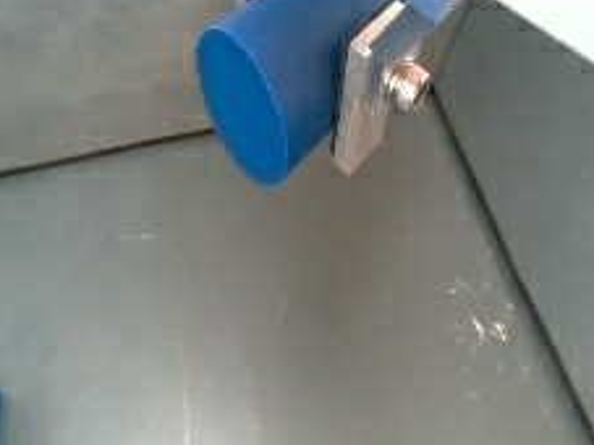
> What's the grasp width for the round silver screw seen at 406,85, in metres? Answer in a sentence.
Measured across, the round silver screw seen at 406,85 comes to 0.011 metres.
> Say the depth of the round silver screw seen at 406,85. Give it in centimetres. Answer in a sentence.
Measured from the camera, the round silver screw seen at 406,85 is 11.1 centimetres away.
